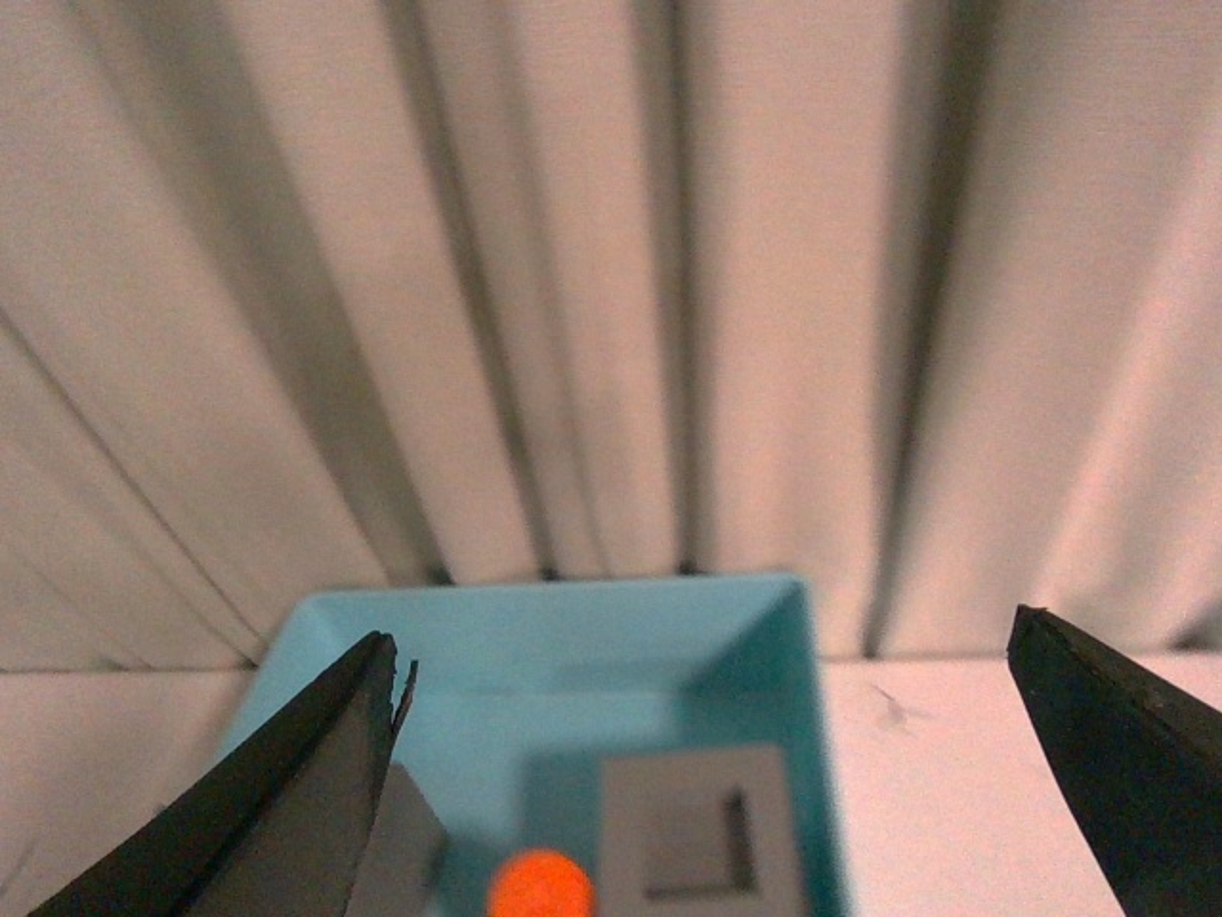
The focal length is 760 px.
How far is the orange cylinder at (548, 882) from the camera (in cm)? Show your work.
Physical span ≈ 4.5 cm
Edges: (491, 882), (590, 882)
Apparent span = 590 - 491 = 99 px
Distance from the camera = focal length · physical span / apparent span = 760 · 4.5 / 99 = 34.5 cm
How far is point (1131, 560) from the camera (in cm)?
42.5
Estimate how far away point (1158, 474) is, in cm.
38.2
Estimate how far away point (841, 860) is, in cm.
30.8
